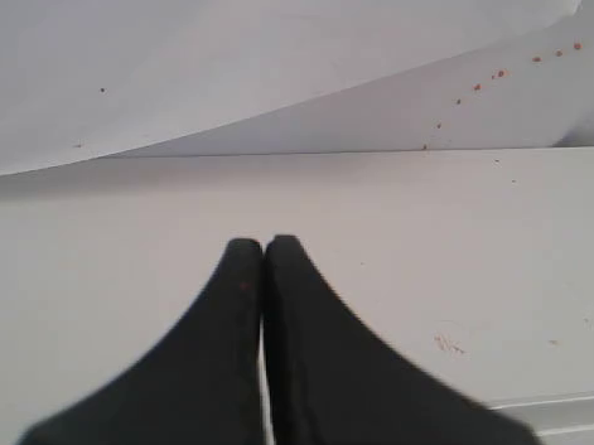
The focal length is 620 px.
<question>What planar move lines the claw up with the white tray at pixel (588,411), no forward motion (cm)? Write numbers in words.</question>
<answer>right by twenty centimetres; down by twenty-one centimetres</answer>
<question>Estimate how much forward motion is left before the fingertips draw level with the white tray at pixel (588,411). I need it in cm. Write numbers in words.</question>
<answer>twenty centimetres</answer>
